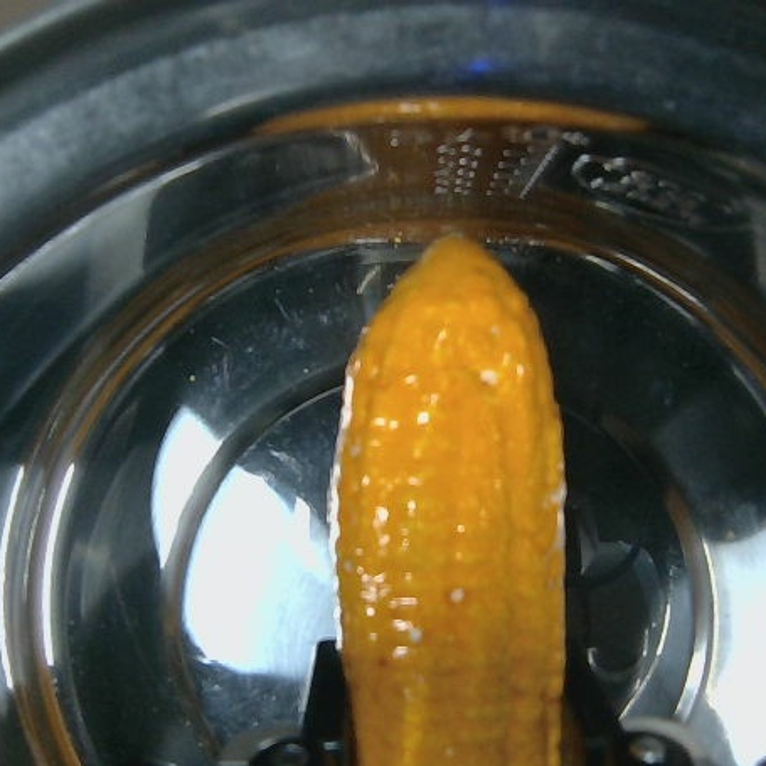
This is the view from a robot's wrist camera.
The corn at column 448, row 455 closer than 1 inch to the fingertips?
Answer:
no
